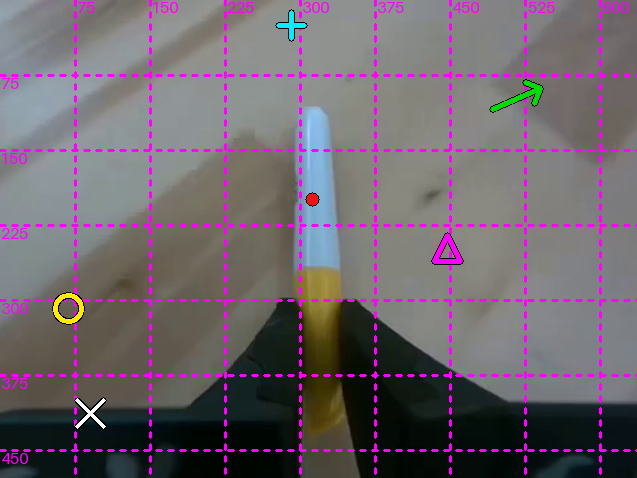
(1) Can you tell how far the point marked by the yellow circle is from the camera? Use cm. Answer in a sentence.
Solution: The depth of the point marked by the yellow circle is 10.5 centimetres.
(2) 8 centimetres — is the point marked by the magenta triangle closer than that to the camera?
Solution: nope
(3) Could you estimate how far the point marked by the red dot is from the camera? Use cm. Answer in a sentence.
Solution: The camera sees the point marked by the red dot at a depth of 11.6 centimetres.
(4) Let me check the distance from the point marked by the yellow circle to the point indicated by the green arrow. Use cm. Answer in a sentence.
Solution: As the crow flies, the point marked by the yellow circle to the point indicated by the green arrow is 16.7 centimetres.
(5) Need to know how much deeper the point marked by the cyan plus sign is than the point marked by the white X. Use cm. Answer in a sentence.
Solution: Seen from the camera, the point marked by the cyan plus sign lies further off than the point marked by the white X by about 11.7 centimetres.
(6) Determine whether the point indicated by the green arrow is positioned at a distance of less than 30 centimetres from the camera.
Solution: yep
